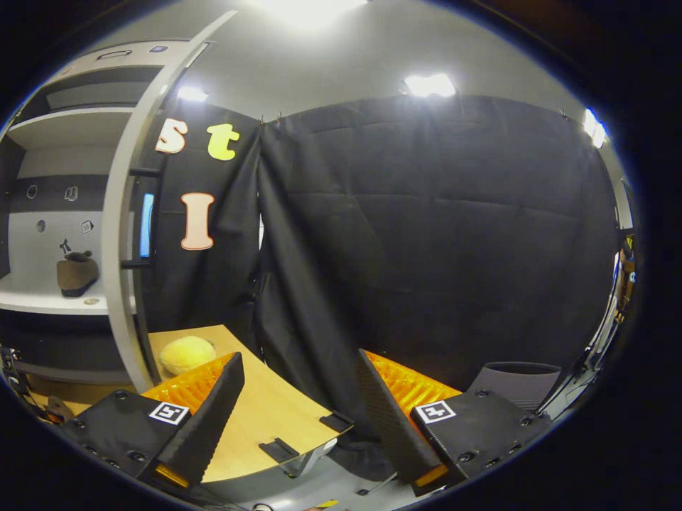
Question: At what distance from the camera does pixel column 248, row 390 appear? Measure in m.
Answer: 0.516m

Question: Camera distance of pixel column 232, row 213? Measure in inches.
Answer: 41.2in

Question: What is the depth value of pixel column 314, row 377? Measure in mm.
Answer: 943mm

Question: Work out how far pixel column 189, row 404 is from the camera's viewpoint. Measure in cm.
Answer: 6.2cm

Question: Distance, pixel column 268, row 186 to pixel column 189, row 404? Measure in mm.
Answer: 1163mm

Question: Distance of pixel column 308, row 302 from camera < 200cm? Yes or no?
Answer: yes

